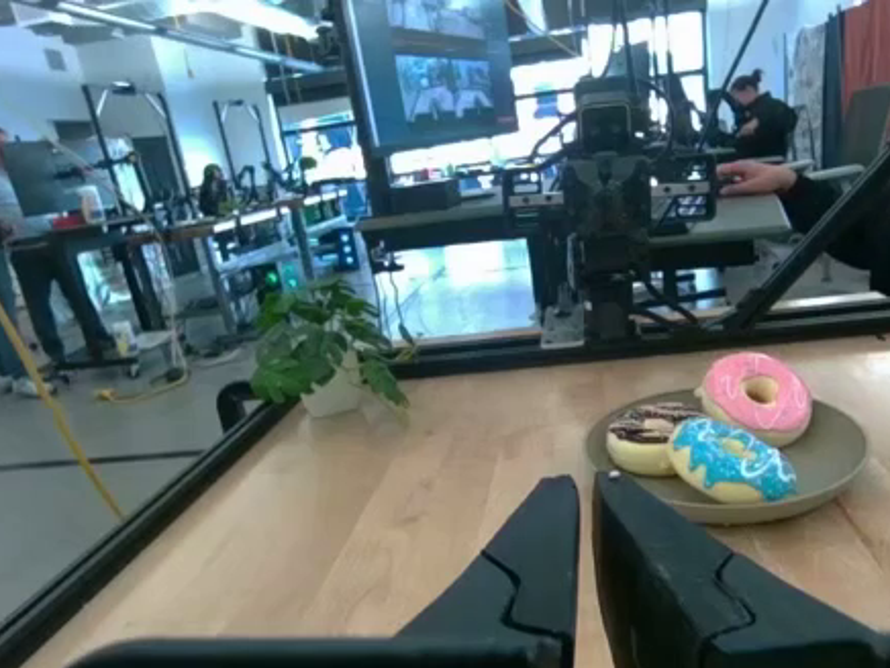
* **length estimate for the larger blue donut at (729, 466):** 7.8 cm
* **the grey plate observed depth:** 44.8 cm
* **closest to lens, the larger blue donut at (729, 466) or the pink donut at (752, 391):** The larger blue donut
